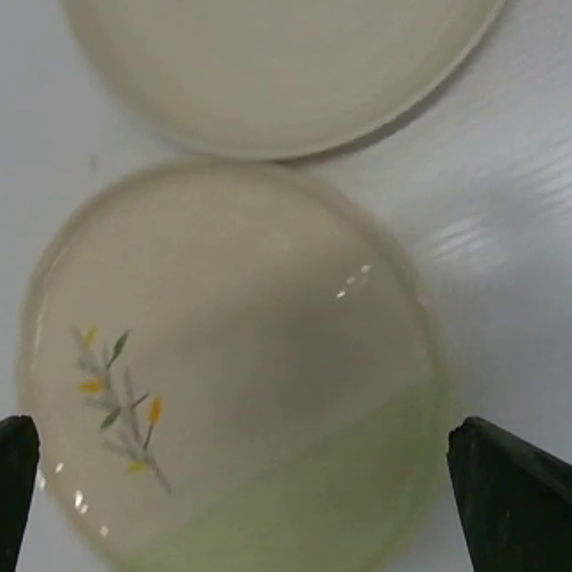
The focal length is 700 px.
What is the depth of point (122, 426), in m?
0.335
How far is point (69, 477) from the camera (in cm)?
34.9
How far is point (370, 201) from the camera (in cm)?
28.5
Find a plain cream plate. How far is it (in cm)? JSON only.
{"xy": [294, 4], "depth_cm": 28.3}
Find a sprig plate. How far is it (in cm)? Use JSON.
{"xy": [233, 384], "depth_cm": 31.1}
